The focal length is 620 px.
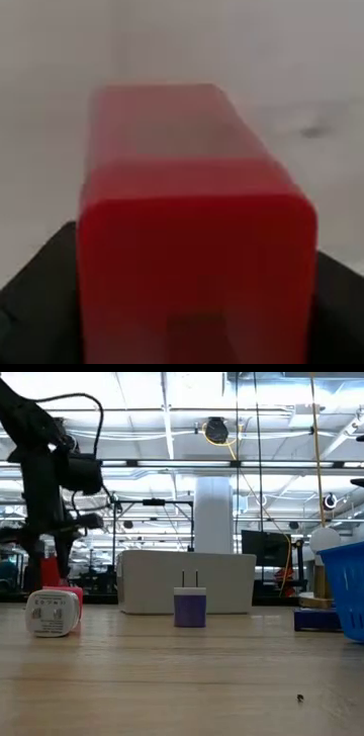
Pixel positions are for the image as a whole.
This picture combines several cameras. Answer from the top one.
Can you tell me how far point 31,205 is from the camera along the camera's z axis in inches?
6.20

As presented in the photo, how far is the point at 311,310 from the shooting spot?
0.08 m

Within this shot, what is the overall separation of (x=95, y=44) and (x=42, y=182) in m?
0.04

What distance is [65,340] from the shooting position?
0.225 feet

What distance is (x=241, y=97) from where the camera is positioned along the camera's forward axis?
16.3 cm

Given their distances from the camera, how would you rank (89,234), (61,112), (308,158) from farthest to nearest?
(308,158), (61,112), (89,234)

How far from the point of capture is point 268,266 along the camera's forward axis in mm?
74

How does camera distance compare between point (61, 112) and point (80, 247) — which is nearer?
point (80, 247)

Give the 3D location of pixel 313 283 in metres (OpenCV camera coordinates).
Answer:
(0.016, 0.013, 0.081)

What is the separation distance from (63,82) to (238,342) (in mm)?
92

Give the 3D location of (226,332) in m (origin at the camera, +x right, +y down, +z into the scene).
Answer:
(0.005, 0.017, 0.073)

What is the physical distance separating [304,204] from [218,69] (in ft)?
0.30

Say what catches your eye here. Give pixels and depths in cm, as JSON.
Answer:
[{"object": "small red block", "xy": [196, 245], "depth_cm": 7.2}]

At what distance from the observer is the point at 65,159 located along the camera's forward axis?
0.512 feet

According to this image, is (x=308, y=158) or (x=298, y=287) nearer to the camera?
(x=298, y=287)

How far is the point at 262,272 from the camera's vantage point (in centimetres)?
7.5

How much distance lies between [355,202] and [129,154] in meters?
0.12

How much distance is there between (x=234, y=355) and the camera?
70 millimetres
